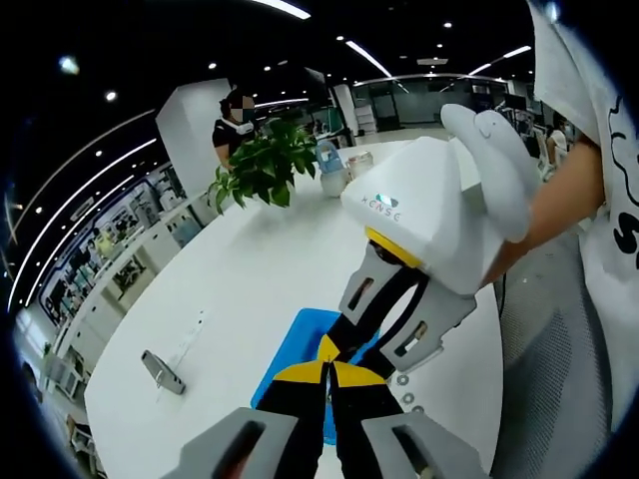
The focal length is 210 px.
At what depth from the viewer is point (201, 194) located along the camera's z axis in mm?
2170

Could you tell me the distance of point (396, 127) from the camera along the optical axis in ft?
14.122

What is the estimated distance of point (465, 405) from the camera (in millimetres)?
170

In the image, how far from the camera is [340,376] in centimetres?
8.9

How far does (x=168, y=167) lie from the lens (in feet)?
11.871

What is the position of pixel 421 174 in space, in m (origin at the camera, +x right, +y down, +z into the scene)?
(0.032, -0.029, 0.066)

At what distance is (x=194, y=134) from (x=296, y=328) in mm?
2783

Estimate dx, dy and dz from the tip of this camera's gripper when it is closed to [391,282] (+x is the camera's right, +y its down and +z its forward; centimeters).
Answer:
(3.5, -4.2, 1.4)

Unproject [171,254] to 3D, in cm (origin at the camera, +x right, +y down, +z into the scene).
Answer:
(-177.8, -2.4, 185.8)

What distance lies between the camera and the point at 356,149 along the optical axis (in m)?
1.324

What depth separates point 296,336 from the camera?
11.10 inches

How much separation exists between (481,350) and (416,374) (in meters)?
0.100

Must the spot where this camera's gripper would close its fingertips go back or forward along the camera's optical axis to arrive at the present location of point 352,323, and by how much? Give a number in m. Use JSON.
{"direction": "forward", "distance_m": 0.028}

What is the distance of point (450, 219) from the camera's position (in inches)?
2.35

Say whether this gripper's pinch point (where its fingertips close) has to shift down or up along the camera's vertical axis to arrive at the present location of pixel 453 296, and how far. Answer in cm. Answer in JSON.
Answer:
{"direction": "up", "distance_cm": 3.7}

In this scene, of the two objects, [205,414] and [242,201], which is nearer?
[205,414]

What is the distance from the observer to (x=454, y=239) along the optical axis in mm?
60

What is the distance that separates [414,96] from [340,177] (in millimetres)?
5138

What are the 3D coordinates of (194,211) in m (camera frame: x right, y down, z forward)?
(-2.245, -0.756, 2.877)

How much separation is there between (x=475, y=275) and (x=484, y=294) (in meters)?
0.292

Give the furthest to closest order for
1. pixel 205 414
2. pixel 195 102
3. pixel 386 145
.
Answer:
pixel 195 102, pixel 386 145, pixel 205 414

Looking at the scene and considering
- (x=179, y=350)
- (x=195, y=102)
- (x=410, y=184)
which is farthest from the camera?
(x=195, y=102)

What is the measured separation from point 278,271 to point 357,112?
5113 mm

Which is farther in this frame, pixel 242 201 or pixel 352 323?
pixel 242 201

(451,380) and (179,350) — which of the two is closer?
(451,380)

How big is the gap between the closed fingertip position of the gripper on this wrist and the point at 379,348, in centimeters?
3.0

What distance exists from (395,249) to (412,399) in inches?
9.20
